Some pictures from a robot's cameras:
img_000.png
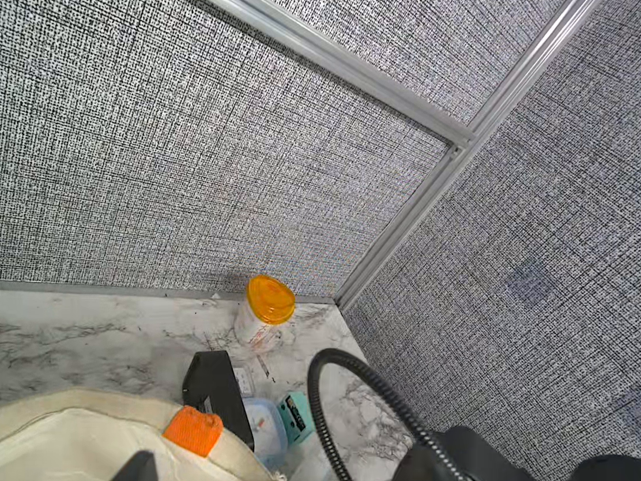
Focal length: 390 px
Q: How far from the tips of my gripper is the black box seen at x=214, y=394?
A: 42.3 centimetres.
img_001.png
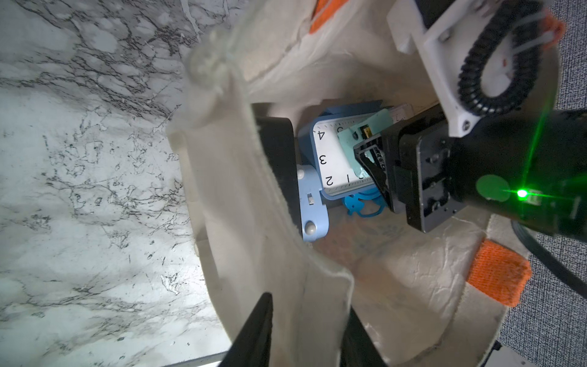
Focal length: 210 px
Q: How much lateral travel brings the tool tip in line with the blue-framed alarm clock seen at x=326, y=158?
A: 3.4 centimetres to the right.
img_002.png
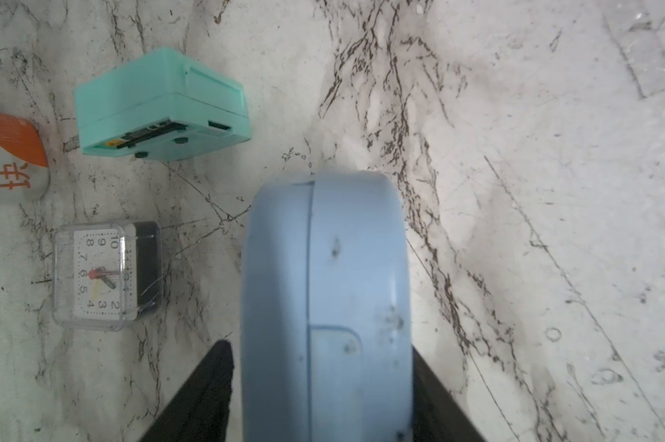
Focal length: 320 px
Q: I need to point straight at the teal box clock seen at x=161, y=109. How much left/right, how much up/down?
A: 5.5 centimetres to the left, then 5.5 centimetres up.
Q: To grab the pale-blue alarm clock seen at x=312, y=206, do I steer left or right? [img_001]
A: Right.
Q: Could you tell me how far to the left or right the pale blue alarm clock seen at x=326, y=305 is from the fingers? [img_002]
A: 0.4 centimetres to the right.
